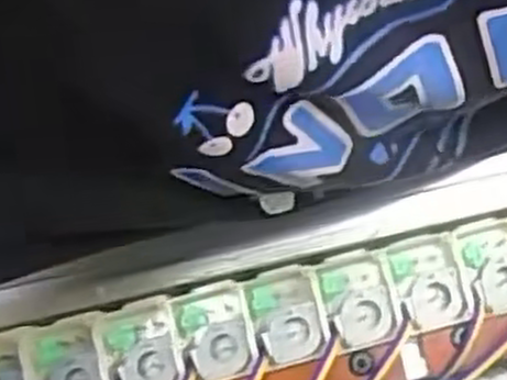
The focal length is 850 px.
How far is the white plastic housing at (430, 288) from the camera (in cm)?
41.7
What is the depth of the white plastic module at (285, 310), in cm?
41.7
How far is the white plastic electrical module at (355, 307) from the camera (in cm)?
41.7
